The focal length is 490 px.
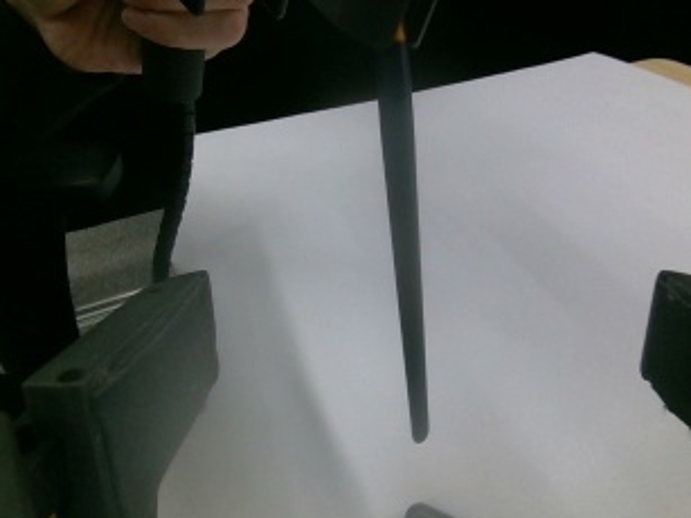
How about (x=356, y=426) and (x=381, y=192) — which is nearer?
(x=356, y=426)

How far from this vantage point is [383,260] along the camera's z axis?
12.30 inches

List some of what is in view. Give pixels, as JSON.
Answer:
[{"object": "dark handle", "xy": [401, 237]}]

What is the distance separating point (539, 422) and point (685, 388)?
0.465ft

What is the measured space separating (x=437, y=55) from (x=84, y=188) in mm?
680

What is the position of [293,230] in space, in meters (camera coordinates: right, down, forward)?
(-0.036, -0.020, 0.353)

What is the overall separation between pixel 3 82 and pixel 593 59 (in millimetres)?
557

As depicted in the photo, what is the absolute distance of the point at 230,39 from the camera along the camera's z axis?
19.8 cm

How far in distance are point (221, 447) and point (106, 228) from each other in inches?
66.89

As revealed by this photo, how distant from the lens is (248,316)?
0.29 meters

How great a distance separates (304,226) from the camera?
356 millimetres

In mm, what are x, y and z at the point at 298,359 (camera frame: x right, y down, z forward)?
(-24, 52, 259)

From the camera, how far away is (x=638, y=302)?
252mm

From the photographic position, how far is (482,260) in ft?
0.98

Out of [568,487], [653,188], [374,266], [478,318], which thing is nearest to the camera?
[568,487]

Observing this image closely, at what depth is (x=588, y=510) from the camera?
6.95 inches

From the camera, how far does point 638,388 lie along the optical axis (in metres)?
0.21

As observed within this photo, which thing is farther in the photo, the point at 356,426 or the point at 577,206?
the point at 577,206
